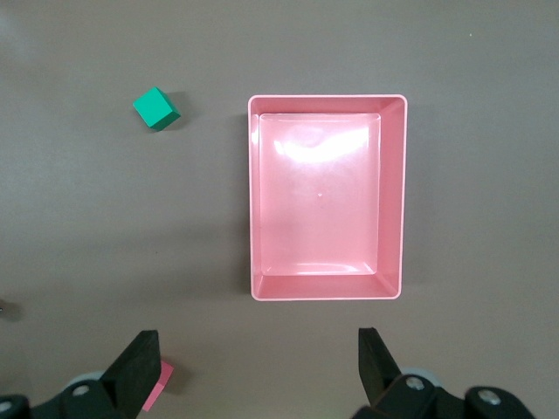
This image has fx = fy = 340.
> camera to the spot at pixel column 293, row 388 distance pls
674mm
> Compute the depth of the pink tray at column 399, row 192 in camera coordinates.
537mm
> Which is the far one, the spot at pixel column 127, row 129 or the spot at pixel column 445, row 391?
the spot at pixel column 127, row 129
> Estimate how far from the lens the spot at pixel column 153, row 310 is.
651mm
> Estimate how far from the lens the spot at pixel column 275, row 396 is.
676mm
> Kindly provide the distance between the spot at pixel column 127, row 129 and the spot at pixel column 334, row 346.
567mm
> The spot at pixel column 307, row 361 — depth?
667mm
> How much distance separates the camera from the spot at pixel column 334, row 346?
663mm
